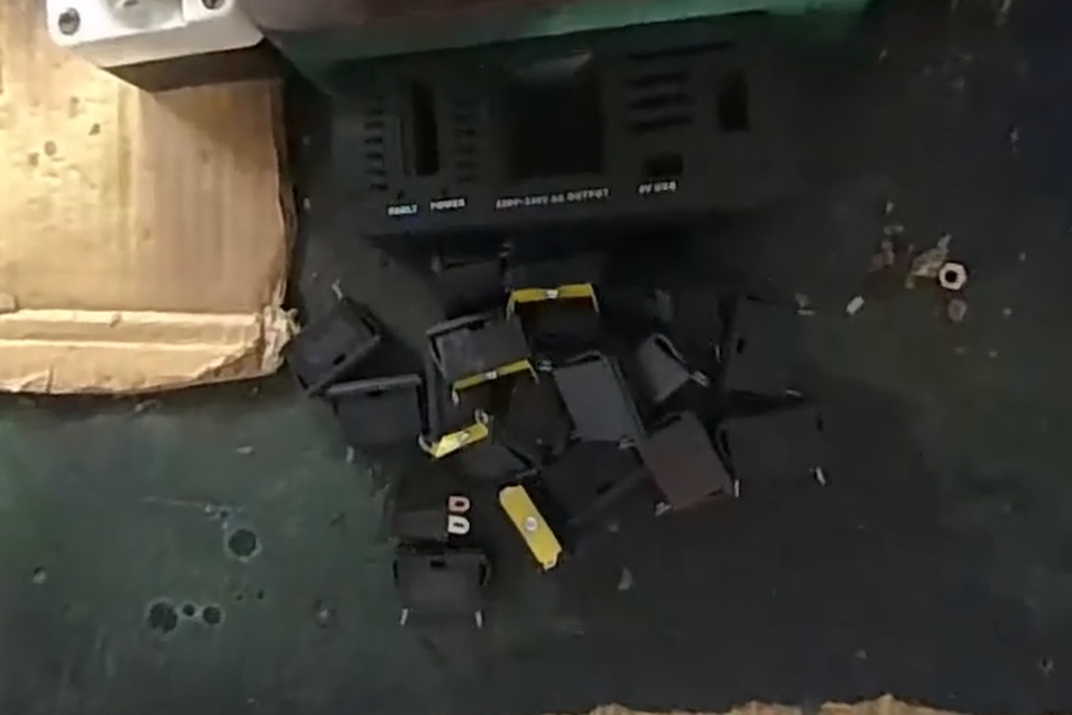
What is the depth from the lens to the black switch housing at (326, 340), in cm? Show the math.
Edges: (291, 373), (368, 315)
Physical span parallel to the image plane ≈ 3.6 cm
Span in pixels = sqrt((368 - 291)^2 + (373 - 315)^2) = 96 px
Focal length ≈ 870 px
Distance = focal length * physical span / span in pixels = 870 * 3.6 / 96 = 32.6 cm
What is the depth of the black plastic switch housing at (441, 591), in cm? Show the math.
Edges: (393, 572), (489, 572)
Physical span parallel to the image plane ≈ 3.5 cm
Span in pixels = 489 - 393 = 96 px
Distance = focal length * physical span / span in pixels = 870 * 3.5 / 96 = 31.7 cm
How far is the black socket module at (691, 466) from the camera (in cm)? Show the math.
Edges: (663, 425), (704, 503)
Physical span parallel to the image plane ≈ 3.1 cm
Span in pixels = sqrt((704 - 663)^2 + (503 - 425)^2) = 88 px
Distance = focal length * physical span / span in pixels = 870 * 3.1 / 88 = 30.6 cm
